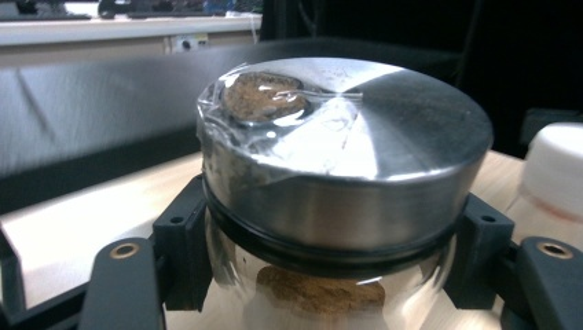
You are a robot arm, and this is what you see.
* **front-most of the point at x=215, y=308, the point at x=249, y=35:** the point at x=215, y=308
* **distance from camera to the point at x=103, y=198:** 37.4 centimeters
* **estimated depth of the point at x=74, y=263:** 28.4 centimeters
